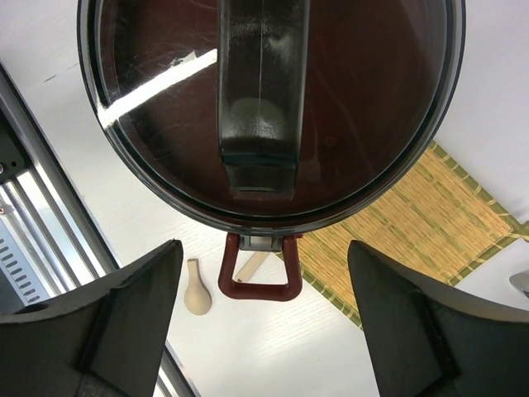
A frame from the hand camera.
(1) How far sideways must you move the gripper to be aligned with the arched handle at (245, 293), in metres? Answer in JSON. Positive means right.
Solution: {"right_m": -0.009}
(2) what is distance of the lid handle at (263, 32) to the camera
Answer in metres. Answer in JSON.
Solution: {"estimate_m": 0.080}
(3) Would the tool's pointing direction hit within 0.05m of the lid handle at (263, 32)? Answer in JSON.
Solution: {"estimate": false}
